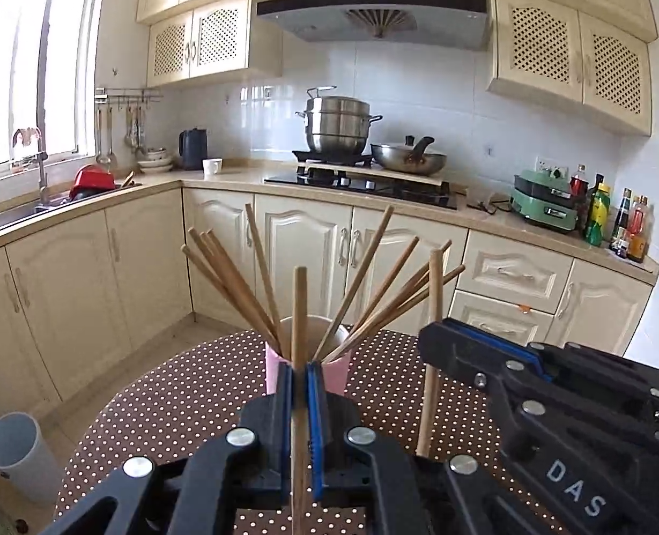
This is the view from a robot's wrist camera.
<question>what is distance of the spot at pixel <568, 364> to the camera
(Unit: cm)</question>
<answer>The spot at pixel <568, 364> sits about 10.4 cm away.</answer>
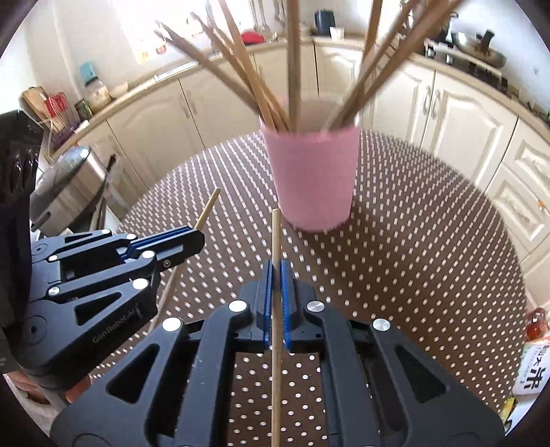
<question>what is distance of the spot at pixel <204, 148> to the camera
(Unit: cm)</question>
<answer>The spot at pixel <204, 148> sits about 115.7 cm away.</answer>
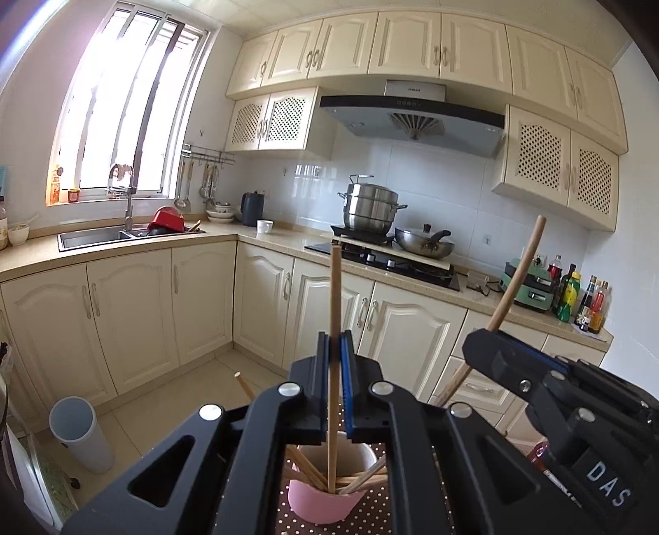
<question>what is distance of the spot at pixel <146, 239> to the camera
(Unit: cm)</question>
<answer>The spot at pixel <146, 239> sits about 91.6 cm away.</answer>
